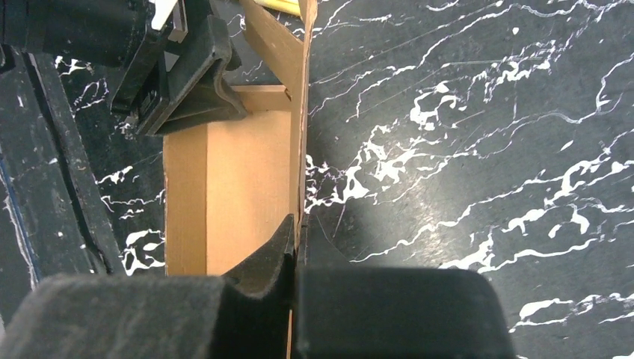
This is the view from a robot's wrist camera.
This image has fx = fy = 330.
**Does reaching the box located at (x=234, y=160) mean moving the hand left or right? Tell me briefly.**
Hmm, left.

**Would the box remain out ahead of the end effector after it moves 20 cm forward?**
No

